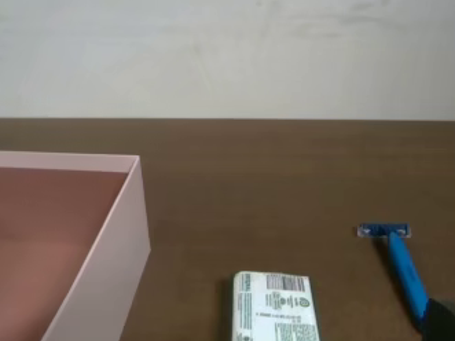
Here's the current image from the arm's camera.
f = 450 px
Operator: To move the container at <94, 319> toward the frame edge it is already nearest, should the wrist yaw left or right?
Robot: right
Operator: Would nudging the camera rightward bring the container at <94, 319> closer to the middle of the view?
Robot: no
